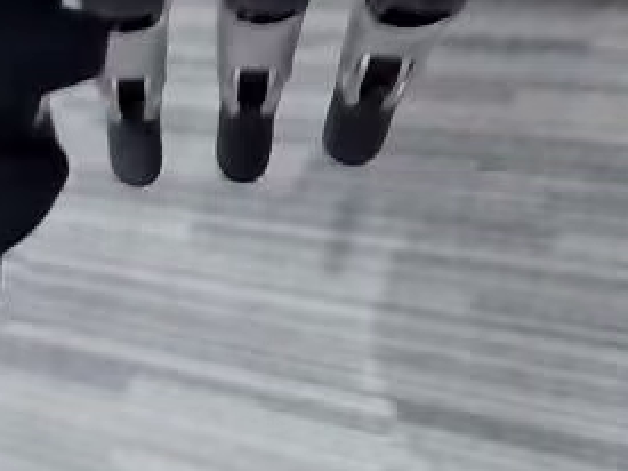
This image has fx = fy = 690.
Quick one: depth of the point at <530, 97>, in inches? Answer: 25.9 in.
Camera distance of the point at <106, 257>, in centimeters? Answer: 63.9 cm.
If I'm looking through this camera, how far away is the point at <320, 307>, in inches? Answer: 23.8 in.
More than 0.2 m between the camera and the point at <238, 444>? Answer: Yes.
